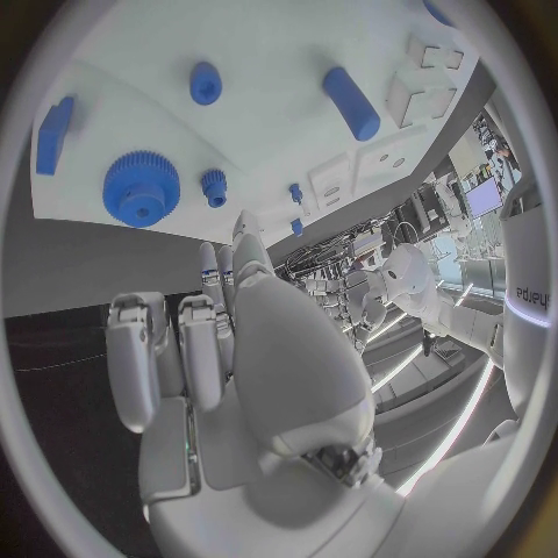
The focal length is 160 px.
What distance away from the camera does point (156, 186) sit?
0.087 metres

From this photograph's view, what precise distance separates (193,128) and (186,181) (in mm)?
47

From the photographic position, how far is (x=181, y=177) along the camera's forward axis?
0.349 feet

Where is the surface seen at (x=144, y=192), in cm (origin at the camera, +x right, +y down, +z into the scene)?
(-8.8, -4.8, 7.9)

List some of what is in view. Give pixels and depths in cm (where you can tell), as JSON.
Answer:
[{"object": "blue cylinder", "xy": [350, 104]}, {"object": "small blue pinion", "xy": [214, 181], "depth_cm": 11.7}, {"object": "blue toothed gear wheel", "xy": [140, 187], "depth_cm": 7.7}]

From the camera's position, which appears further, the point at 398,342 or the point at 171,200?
the point at 398,342

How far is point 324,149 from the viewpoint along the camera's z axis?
13.4 cm

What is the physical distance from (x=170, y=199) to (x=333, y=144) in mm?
156

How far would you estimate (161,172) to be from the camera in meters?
0.082

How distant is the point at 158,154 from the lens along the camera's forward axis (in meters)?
0.077

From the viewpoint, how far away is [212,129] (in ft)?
0.264

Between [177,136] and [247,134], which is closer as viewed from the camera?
[177,136]

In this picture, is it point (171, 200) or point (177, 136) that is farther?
point (171, 200)

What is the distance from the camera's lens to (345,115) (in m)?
0.063

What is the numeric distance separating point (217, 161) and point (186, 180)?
31 mm

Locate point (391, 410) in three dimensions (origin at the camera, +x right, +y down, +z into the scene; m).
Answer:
(2.277, 2.049, 2.123)

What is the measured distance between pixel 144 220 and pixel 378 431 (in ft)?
11.978

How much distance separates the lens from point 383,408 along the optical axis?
248.2 centimetres
